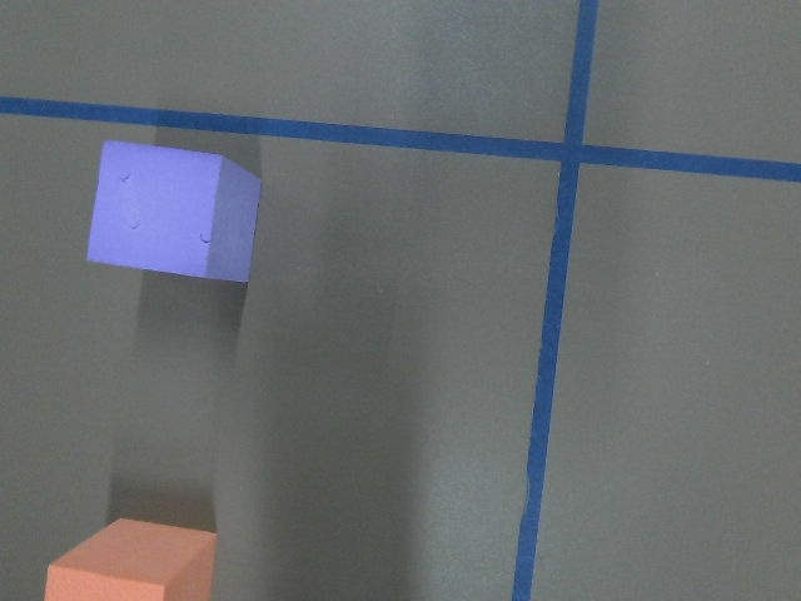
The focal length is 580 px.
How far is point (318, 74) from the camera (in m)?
0.335
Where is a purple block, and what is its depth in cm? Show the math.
Location: (177, 212)
Edges: (96, 199), (255, 222)
Apparent span = √((255 − 96)² + (222 − 199)²) = 161 px
Actual span ≈ 8.1 cm
Depth = focal length × actual span / apparent span = 580 × 8.1 / 161 = 29.2 cm
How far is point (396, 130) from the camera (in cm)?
33.2
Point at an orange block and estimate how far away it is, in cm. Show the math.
Location: (134, 560)
Edges: (56, 560), (213, 560)
Apparent span = 213 − 56 = 157 px
Actual span ≈ 8.0 cm
Depth = focal length × actual span / apparent span = 580 × 8.0 / 157 = 29.6 cm
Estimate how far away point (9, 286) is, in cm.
34.9
